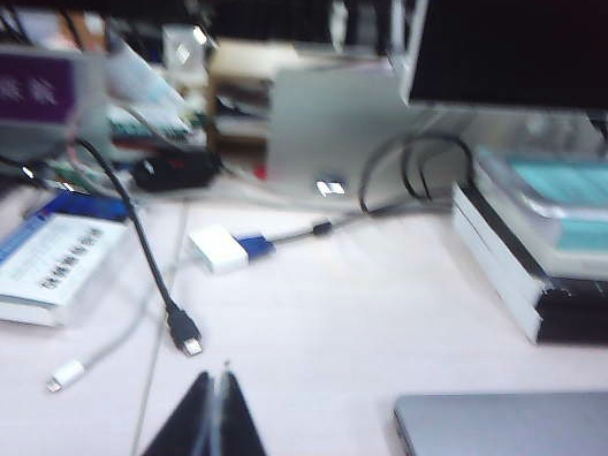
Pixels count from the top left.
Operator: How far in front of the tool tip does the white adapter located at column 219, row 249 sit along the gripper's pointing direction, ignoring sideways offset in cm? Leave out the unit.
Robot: 36.2
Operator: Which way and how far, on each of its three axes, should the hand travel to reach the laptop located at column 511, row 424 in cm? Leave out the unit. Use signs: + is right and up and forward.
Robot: (17.0, -23.2, 16.4)
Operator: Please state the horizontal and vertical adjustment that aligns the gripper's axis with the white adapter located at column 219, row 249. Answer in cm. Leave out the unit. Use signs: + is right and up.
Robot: (-4.3, -23.6)
